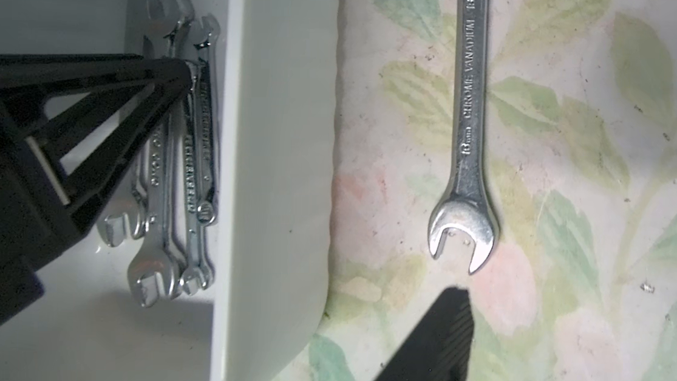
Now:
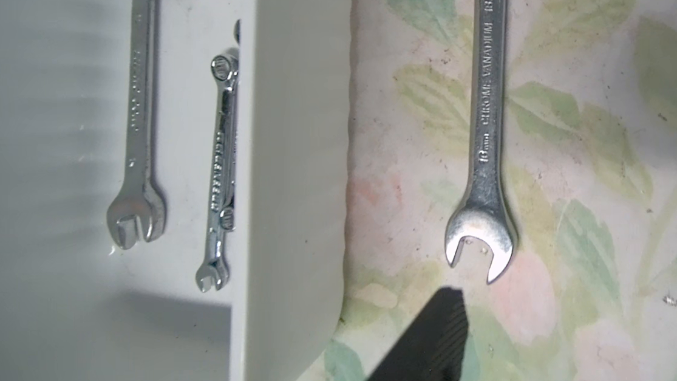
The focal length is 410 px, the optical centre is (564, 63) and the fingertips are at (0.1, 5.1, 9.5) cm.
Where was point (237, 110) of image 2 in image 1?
[225, 110]
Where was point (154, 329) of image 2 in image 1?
[138, 329]
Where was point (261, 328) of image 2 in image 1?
[243, 324]
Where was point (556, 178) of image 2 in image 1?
[536, 170]
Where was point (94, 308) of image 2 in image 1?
[81, 310]
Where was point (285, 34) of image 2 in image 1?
[271, 30]
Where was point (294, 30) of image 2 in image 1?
[280, 26]
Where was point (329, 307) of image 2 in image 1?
[314, 301]
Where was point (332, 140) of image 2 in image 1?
[318, 136]
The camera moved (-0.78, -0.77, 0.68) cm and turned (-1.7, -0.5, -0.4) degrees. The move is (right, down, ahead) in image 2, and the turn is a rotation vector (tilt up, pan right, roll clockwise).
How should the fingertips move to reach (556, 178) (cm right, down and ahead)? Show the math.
Same point in image 1: (536, 170)
Lens distortion: small
Corrected for the turn = (536, 170) rotated by (1.7, 0.5, 0.4) degrees = (539, 157)
Shift in y = 157 − 178 = -21 px
Pixels from centre = 157 − 63 = 94 px
Depth = (focal length × move down − pixels from centre × move ahead) / shift = (410 × (-0.77) − 94 × 0.68) / (-21) = (-315.7 − 63.92) / (-21) = -379.62 / (-21) = 18.1 cm
Right of the camera ≈ -0.4 cm
Down from the camera ≈ 4.7 cm
From the fingertips = (right, down, depth) − fingertips = (-0.4, 4.7, 18.1) − (0.1, 5.1, 9.5) = (-0.5, -0.4, 8.6) cm
If I closed now, would that point be between the fingertips? no
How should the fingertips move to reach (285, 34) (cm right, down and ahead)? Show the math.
Same point in image 1: (271, 30)
Lens distortion: small
Corrected for the turn = (271, 30) rotated by (1.7, 0.5, 0.4) degrees = (276, 16)
Shift in y = 16 − 34 = -18 px
Pixels from centre = 16 − 63 = -47 px
Depth = (focal length × move down − pixels from centre × move ahead) / shift = (410 × (-0.77) − (-47) × 0.68) / (-18) = (-315.7 − (-31.96)) / (-18) = -283.74 / (-18) = 15.8 cm
Right of the camera = (x − centre x) × depth / focal length = (285 − 564) × 15.8 / 410 = -10.8 cm
Down from the camera = (y − centre y) × depth / focal length = (34 − 63) × 15.8 / 410 = -1.1 cm
From the fingertips = (right, down, depth) − fingertips = (-10.8, -1.1, 15.8) − (0.1, 5.1, 9.5) = (-10.9, -6.2, 6.3) cm
If I closed now, would that point be between the fingertips? no
